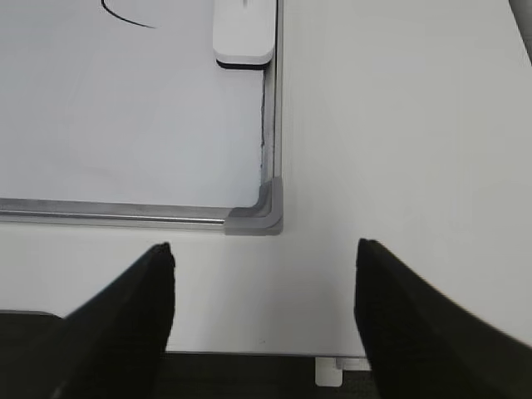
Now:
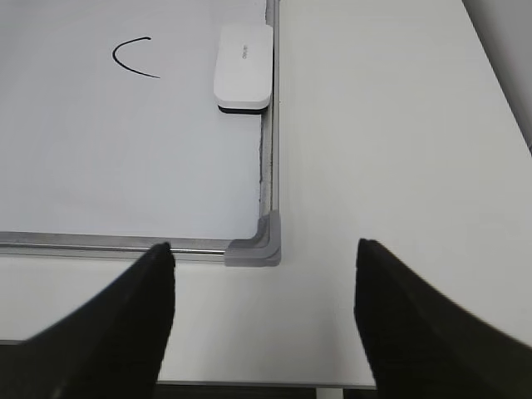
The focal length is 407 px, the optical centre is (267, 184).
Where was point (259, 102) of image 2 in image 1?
[261, 57]
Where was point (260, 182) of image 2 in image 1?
[262, 146]
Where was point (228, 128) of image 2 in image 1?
[227, 86]
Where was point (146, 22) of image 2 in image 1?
out of view
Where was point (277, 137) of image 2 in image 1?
[280, 96]
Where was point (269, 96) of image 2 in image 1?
[272, 50]
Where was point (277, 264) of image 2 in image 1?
[278, 234]
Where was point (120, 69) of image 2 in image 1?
[110, 18]
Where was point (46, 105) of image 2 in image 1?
[33, 59]
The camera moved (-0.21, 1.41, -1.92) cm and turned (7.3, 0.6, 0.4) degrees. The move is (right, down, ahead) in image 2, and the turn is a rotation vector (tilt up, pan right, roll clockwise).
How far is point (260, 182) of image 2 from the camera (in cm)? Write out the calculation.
Same point in image 1: (262, 146)
Lens distortion: small
With the camera's turn undone = (262, 146) rotated by (-7.3, -0.6, -0.4) degrees = (258, 198)
Shift in y = 198 - 182 = 16 px
Pixels from centre = 198 - 184 = 14 px
Depth = (focal length · move down - pixels from centre · move ahead) / shift = (407 · 1.41 - 14 · (-1.92)) / 16 = (573.87 - (-26.88)) / 16 = 600.75 / 16 = 37.5 cm
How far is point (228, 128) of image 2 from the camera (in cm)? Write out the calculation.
Same point in image 1: (227, 86)
Lens distortion: small
With the camera's turn undone = (227, 86) rotated by (-7.3, -0.6, -0.4) degrees = (223, 140)
Shift in y = 140 - 128 = 12 px
Pixels from centre = 140 - 184 = -44 px
Depth = (focal length · move down - pixels from centre · move ahead) / shift = (407 · 1.41 - (-44) · (-1.92)) / 12 = (573.87 - 84.48) / 12 = 489.39 / 12 = 40.8 cm
